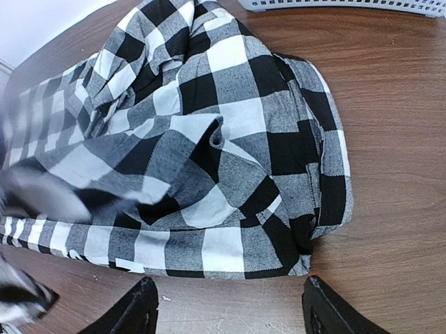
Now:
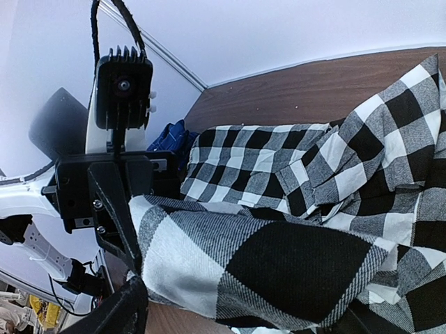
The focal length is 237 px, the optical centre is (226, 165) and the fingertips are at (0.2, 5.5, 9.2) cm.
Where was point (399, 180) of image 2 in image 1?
[158, 61]
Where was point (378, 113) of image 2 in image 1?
[134, 19]
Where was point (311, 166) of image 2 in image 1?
[89, 84]
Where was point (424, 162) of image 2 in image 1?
[179, 40]
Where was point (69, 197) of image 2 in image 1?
out of view
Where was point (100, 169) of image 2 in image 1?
out of view
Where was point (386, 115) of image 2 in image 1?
[142, 18]
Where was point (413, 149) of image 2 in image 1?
[170, 36]
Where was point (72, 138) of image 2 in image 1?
out of view
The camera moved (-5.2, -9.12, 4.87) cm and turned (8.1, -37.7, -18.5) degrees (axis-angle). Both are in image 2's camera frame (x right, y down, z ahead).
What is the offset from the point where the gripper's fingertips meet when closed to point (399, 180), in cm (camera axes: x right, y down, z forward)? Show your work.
Match in image 1: (158, 61)
Lens distortion: too large to triangulate
Depth by eye ≈ 19.7 cm
Right of the camera ≈ 17.7 cm
Down from the camera ≈ 1.5 cm
Offset = (right, down, depth) − fingertips = (17.7, 1.5, 19.7) − (0.2, 5.5, 9.2) = (17.5, -4.0, 10.5) cm
Is that point where the fingertips would close? no
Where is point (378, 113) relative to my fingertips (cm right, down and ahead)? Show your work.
Match in image 1: (134, 19)
Lens distortion: too large to triangulate
Depth by eye ≈ 22.5 cm
Right of the camera ≈ 17.1 cm
Down from the camera ≈ -5.9 cm
Offset = (right, down, depth) − fingertips = (17.1, -5.9, 22.5) − (0.2, 5.5, 9.2) = (16.9, -11.4, 13.3) cm
Is that point where the fingertips would close? no
